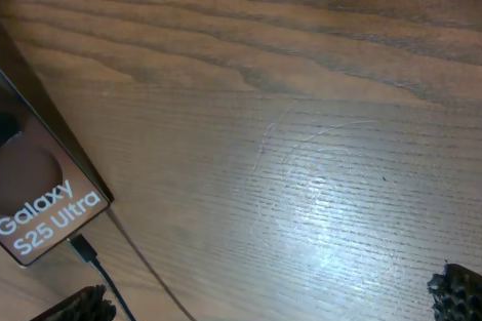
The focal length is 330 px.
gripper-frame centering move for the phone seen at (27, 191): Left 17.8 centimeters and down 3.9 centimeters
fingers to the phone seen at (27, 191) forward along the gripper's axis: 15.3 centimeters
